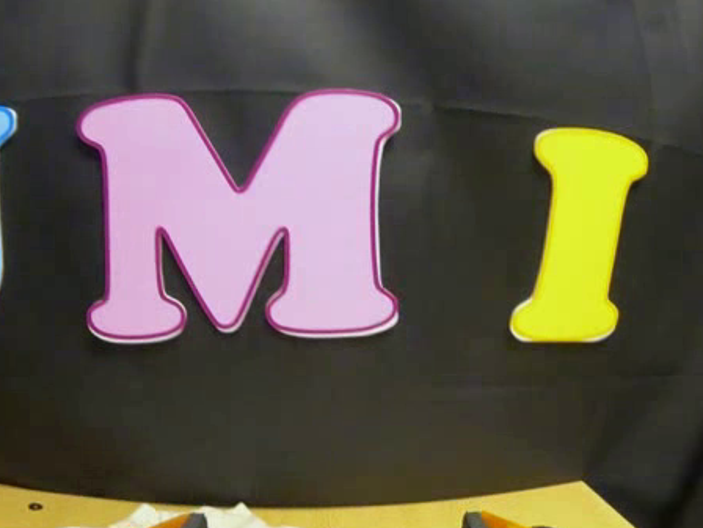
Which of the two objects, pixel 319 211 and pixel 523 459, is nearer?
pixel 319 211

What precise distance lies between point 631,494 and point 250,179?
0.828m

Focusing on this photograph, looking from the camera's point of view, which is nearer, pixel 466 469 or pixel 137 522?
pixel 137 522

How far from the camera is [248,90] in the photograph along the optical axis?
1.708 feet

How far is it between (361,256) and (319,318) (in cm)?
9.1

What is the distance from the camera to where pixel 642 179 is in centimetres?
61.4

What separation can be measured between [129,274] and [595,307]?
584 mm

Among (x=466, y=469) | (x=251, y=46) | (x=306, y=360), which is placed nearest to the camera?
(x=251, y=46)

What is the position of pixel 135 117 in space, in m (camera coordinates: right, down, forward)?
(-0.233, -0.186, 0.496)

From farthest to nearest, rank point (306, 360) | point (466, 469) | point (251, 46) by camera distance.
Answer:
point (466, 469), point (306, 360), point (251, 46)

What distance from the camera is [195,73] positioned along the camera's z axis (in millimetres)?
509

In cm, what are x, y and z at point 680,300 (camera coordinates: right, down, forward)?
(49.7, 5.3, 64.6)

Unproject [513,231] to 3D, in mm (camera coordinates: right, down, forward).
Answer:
(197, -46, 589)

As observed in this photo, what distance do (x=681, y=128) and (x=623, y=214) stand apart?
0.209m

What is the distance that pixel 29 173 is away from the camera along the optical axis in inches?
19.41

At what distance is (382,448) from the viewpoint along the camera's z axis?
636 millimetres

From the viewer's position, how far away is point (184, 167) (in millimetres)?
512

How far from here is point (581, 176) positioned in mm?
591

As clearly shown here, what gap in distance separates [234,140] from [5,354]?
421 mm

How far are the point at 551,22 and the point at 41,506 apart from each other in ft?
3.590

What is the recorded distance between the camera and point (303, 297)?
0.555 m

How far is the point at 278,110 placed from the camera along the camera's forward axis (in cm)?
53.0
